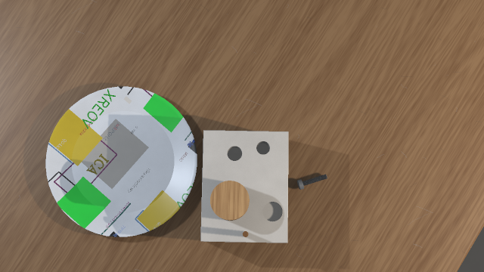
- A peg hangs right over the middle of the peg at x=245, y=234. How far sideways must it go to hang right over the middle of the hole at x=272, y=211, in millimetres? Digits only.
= 38
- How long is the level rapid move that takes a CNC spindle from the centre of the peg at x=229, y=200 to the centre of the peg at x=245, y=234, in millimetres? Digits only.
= 38
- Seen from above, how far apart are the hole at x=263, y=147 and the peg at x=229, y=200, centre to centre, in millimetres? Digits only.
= 68
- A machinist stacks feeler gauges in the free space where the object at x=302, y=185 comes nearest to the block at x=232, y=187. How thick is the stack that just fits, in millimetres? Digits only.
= 14
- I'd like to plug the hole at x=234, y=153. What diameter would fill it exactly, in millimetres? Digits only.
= 16
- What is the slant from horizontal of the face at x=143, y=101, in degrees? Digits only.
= 21
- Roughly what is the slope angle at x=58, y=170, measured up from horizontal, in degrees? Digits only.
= 21
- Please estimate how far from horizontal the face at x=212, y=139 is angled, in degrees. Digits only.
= 0
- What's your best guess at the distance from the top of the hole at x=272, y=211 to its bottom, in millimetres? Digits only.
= 5
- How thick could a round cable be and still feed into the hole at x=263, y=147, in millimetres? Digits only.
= 15
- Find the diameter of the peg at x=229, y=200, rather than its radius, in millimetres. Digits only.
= 41
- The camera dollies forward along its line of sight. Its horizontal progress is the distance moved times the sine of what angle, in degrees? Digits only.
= 8
